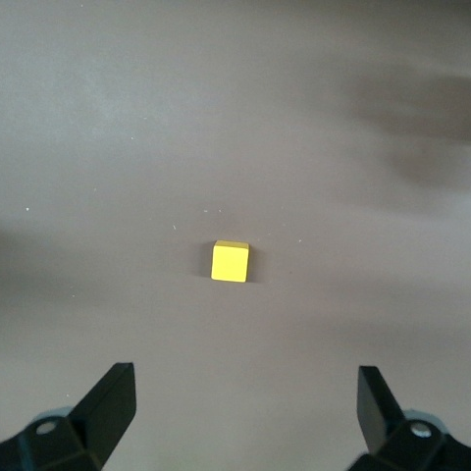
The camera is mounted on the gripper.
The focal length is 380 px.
Depth of the yellow block from the viewer in mm?
Around 524 millimeters.

sideways offset the yellow block vs gripper
(in mm)
48 millimeters left.

